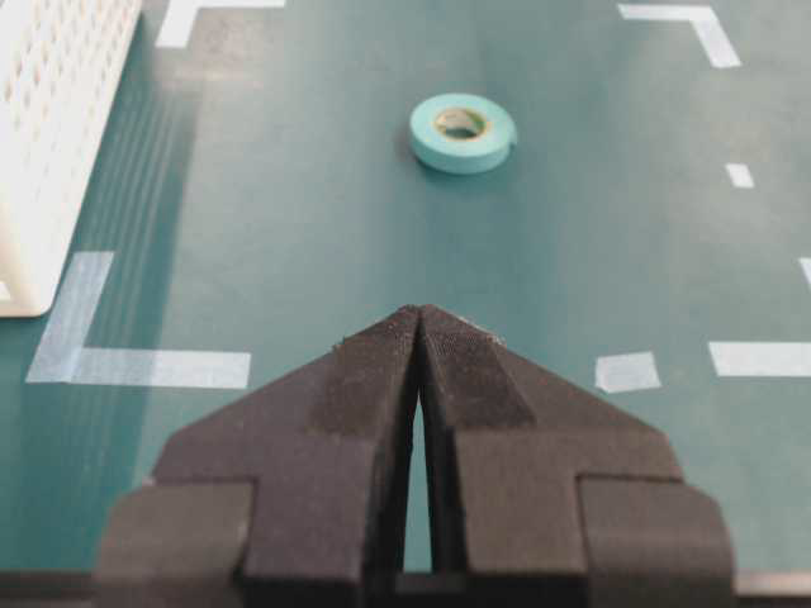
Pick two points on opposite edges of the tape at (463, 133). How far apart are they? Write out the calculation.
Physical size ≈ 5.4 cm
Edges: (411, 134), (516, 134)
Apparent size = 516 - 411 = 105 px
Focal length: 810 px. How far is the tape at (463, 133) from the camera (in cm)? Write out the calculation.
Depth = focal length × physical size / apparent size = 810 × 5.4 / 105 = 41.7 cm
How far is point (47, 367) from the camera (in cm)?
31.3
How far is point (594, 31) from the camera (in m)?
0.492
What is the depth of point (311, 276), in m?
0.351
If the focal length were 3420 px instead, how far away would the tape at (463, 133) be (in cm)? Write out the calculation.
Depth = focal length × physical size / apparent size = 3420 × 5.4 / 105 = 175.9 cm
